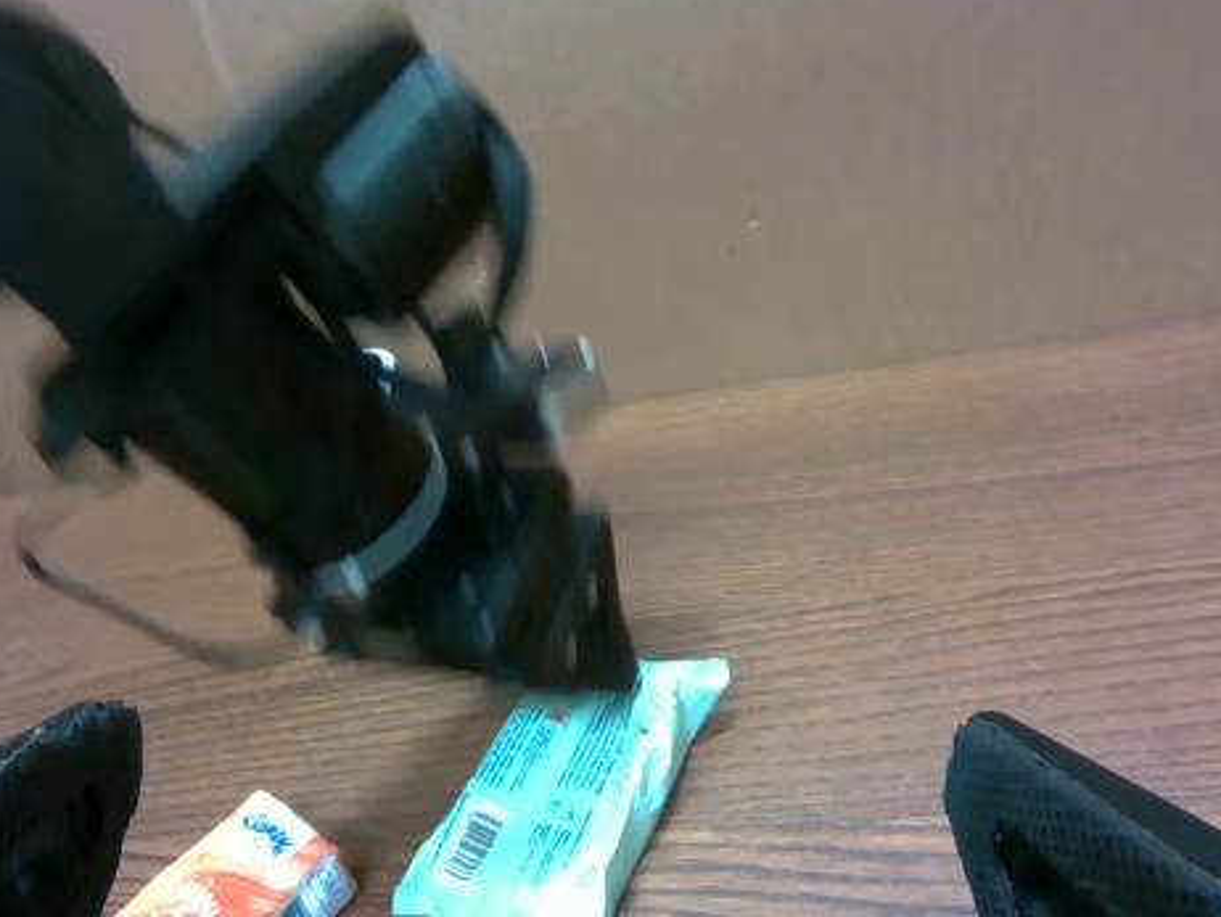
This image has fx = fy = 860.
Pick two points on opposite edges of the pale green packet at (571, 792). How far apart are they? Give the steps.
True span ≈ 6.8 cm
Edge pixels: (487, 750), (652, 834)
Apparent span = √((652 - 487)² + (834 - 750)²) = 185 px
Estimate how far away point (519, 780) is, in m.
0.31
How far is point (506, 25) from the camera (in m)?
0.54
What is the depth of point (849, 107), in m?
0.53
